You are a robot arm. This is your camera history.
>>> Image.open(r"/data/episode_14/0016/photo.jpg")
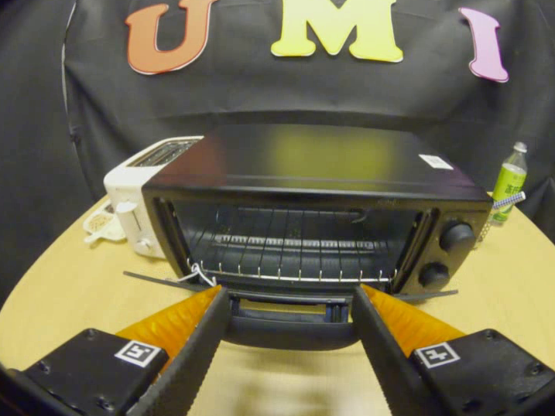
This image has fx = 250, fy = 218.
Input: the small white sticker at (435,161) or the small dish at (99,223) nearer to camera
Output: In the depth comparison of the small white sticker at (435,161) and the small dish at (99,223), the closer one is the small white sticker.
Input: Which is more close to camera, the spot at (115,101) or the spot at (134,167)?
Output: Between the spot at (115,101) and the spot at (134,167), the one that comes first in depth is the spot at (134,167).
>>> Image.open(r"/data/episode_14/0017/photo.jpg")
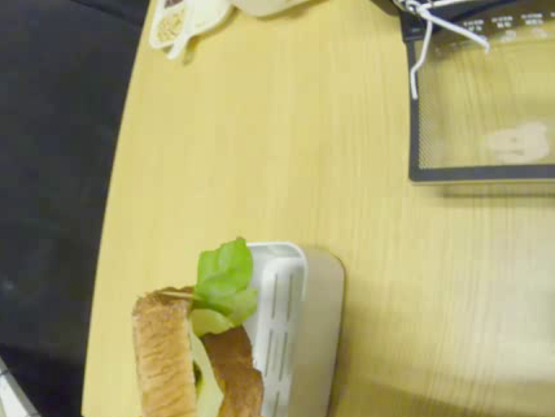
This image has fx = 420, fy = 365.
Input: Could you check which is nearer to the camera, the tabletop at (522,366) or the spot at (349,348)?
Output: In the depth comparison of the tabletop at (522,366) and the spot at (349,348), the closer one is the tabletop at (522,366).
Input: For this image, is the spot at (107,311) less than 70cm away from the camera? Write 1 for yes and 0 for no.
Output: 1
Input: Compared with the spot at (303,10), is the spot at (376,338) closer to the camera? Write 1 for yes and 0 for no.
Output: 1
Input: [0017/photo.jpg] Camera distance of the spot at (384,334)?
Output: In camera coordinates, the spot at (384,334) has a depth of 24.6cm.
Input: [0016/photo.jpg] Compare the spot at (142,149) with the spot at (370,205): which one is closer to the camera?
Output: Between the spot at (142,149) and the spot at (370,205), the lens is nearest to the spot at (370,205).
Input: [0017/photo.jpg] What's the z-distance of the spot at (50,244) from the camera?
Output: From where the picture was taken, the spot at (50,244) is about 78.7cm away.
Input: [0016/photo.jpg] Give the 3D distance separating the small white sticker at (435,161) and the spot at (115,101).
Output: Going straight from the small white sticker at (435,161) to the spot at (115,101) covers 81.8cm.
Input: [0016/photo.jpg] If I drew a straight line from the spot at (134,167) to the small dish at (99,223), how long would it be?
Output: Between the spot at (134,167) and the small dish at (99,223), the distance is 23.9cm.
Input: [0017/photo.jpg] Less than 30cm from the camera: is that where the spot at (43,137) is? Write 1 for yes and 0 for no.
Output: 0
